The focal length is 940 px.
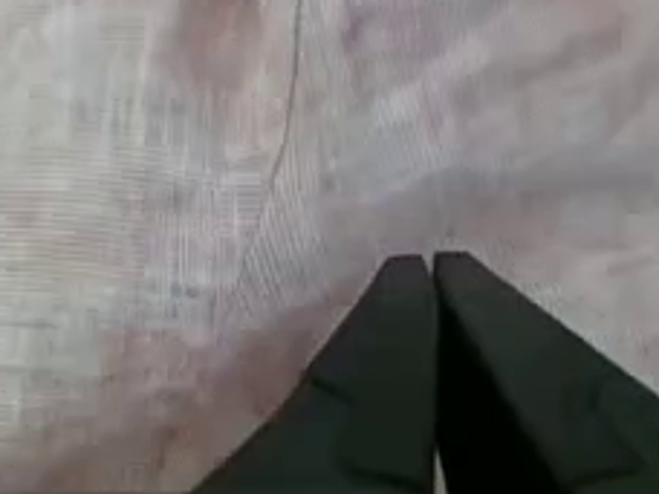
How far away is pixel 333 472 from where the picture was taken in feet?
0.204

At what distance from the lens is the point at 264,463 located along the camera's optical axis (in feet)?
0.209

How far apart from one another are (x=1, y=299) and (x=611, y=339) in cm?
9.4

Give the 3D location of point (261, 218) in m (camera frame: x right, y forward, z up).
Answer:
(-0.010, 0.135, 0.004)

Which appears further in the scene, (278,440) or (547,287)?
(547,287)

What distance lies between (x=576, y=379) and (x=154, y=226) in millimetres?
78

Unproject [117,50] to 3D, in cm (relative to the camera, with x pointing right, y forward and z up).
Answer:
(-3.2, 13.8, 2.9)

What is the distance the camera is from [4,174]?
0.472 ft

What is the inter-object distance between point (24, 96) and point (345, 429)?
9.7 centimetres

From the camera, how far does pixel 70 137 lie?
0.139m

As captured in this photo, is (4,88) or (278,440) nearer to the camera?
(278,440)

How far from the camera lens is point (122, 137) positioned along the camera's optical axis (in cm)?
13.7

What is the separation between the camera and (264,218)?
0.135 meters

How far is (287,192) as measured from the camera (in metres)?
0.134

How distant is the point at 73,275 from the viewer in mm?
140

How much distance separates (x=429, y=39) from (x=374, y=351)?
62 mm
